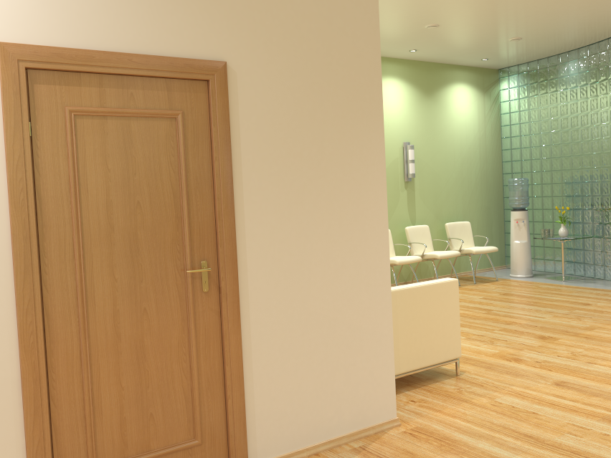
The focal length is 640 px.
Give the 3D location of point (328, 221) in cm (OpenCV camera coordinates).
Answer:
(13, -4, 357)

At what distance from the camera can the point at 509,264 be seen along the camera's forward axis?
10.6 metres

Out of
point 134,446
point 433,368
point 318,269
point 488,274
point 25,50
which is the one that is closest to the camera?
point 25,50

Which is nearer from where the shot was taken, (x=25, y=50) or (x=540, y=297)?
(x=25, y=50)

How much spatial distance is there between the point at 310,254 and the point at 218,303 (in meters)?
0.60

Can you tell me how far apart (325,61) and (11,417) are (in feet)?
7.67

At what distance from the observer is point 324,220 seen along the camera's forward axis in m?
3.56

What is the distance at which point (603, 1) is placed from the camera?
6741 mm

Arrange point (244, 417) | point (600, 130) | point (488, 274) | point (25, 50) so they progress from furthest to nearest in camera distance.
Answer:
point (488, 274) → point (600, 130) → point (244, 417) → point (25, 50)

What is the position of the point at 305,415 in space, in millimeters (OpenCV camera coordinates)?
(3, 1024, 3512)

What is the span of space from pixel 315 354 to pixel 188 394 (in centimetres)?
75

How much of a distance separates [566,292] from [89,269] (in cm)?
681

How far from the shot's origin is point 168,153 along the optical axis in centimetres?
305

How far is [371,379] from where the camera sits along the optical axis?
3771 mm

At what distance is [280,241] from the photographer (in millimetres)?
3399

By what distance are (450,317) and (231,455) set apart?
7.03 ft

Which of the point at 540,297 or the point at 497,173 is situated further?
the point at 497,173

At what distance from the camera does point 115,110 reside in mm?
2898

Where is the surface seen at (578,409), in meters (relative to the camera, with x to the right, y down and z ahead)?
(1.72, 1.14, 3.97)

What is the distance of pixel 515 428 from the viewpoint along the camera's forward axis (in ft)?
12.2

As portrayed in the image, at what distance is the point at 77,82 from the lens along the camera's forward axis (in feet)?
9.22

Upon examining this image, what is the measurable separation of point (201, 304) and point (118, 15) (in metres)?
1.41

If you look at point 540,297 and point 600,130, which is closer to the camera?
point 540,297
